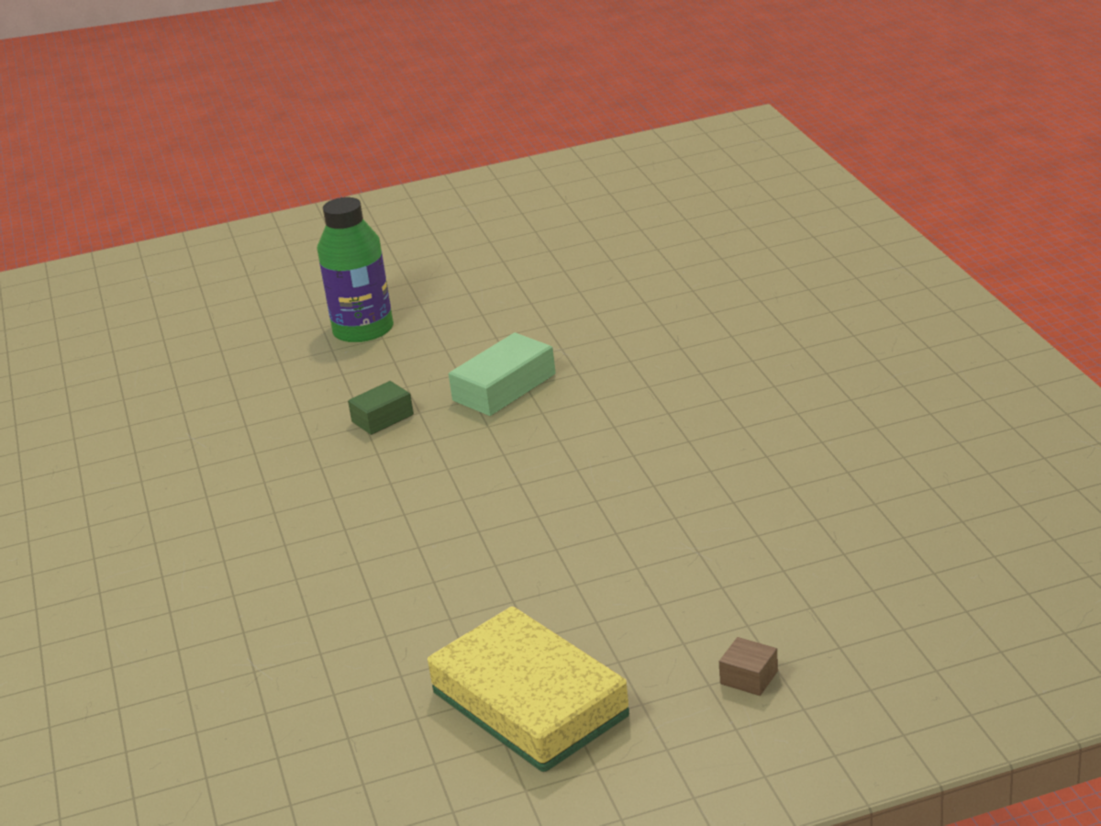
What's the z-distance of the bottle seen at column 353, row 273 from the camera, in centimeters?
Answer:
142 cm
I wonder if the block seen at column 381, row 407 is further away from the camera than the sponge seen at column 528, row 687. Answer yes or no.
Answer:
Yes
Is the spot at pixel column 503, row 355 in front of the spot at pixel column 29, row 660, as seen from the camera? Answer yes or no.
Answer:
No
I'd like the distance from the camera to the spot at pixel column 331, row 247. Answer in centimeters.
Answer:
142 cm
